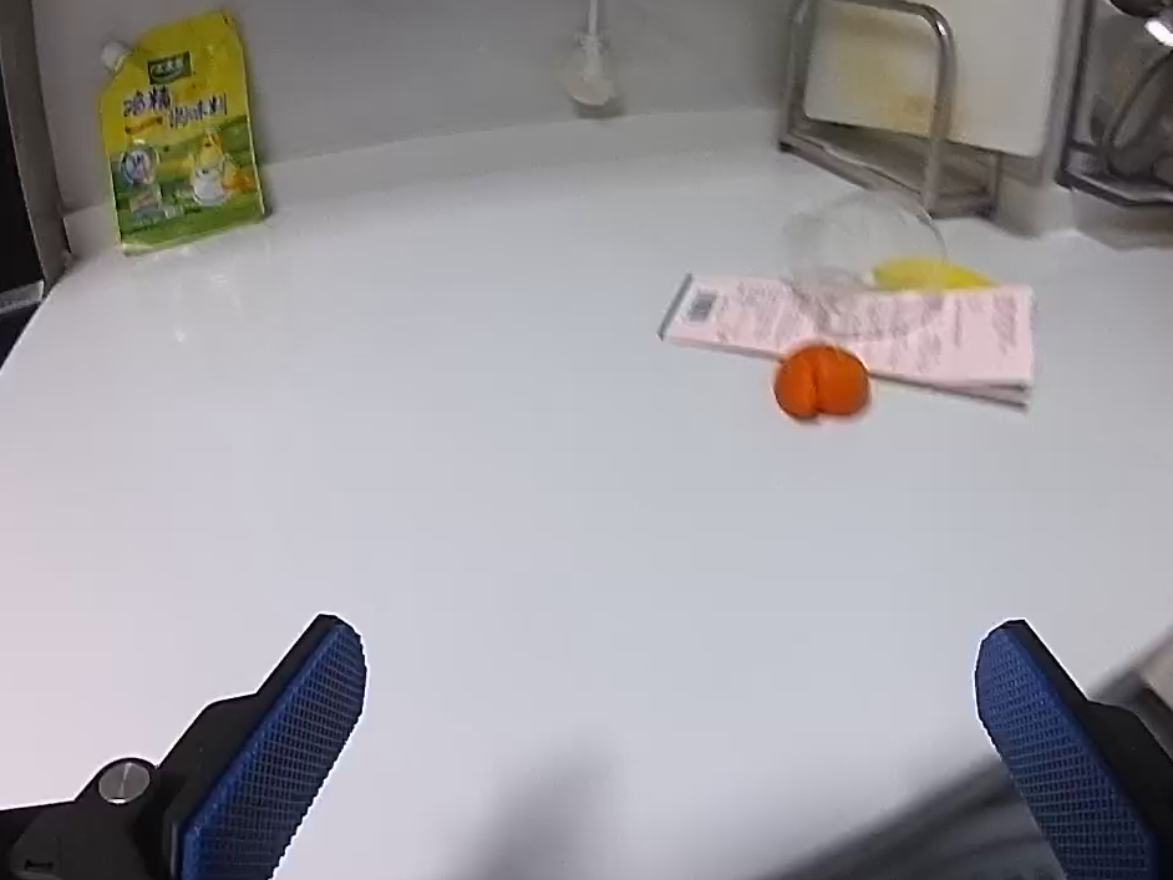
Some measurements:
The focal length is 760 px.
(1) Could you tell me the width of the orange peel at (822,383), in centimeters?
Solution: 4.3 centimeters
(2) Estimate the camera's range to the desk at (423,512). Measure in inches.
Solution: 10.5 inches
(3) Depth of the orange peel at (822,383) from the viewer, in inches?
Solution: 12.6 inches
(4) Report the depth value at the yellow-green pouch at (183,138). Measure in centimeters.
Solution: 47.5 centimeters
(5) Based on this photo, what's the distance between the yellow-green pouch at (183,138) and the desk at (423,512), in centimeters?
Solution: 43.2 centimeters
